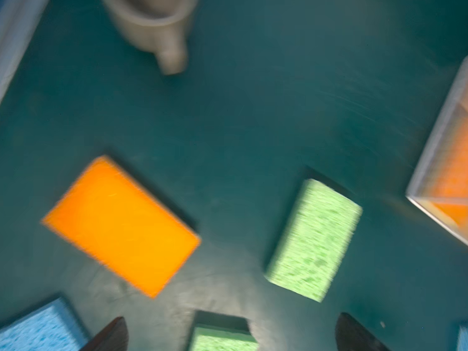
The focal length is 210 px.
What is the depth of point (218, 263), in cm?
23.4
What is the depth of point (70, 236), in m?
0.184
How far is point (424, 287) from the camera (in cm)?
31.8
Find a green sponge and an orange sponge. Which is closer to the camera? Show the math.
Green sponge: at (314, 240), depth ≈ 23.7 cm
Orange sponge: at (107, 217), depth ≈ 19.1 cm
Depths: 19.1 < 23.7
Answer: orange sponge
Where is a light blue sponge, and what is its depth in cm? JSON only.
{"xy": [36, 343], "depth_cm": 18.4}
